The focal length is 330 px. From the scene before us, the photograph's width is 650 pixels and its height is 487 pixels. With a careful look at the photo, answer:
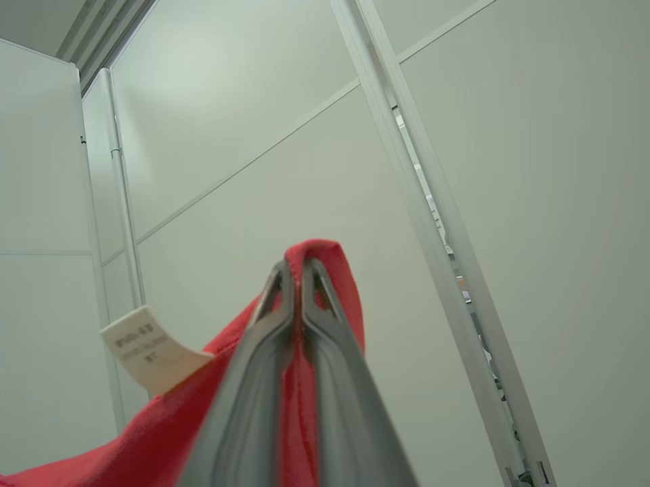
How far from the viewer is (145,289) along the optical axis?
1.00 m

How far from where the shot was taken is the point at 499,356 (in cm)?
55.2

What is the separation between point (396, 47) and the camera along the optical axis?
0.61 meters

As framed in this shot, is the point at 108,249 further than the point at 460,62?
Yes

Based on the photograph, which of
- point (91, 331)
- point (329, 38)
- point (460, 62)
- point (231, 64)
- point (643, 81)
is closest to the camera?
point (643, 81)

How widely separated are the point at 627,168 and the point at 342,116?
0.46 metres

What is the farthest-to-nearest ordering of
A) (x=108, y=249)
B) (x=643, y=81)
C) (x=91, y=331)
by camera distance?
(x=108, y=249)
(x=91, y=331)
(x=643, y=81)

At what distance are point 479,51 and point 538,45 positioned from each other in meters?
0.09

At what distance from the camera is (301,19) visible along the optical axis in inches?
28.14

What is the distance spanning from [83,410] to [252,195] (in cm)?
79.2

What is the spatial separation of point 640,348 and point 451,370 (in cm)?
24.6

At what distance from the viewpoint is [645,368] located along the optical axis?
1.535 feet

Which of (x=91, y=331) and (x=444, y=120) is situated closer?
(x=444, y=120)

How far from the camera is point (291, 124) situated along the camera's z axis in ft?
2.39

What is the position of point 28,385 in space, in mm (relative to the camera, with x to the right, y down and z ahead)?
(-784, 379, 775)

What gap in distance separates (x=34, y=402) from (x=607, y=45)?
54.85 inches

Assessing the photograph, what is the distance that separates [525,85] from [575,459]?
56.2 cm

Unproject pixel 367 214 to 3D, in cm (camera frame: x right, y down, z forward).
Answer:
(8.0, -5.5, 65.9)

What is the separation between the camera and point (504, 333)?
55.0 centimetres

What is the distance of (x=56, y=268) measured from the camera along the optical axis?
2.967 ft

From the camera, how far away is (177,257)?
929 millimetres

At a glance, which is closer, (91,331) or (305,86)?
(305,86)

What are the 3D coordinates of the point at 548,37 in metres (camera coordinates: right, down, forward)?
(0.341, -0.316, 0.533)
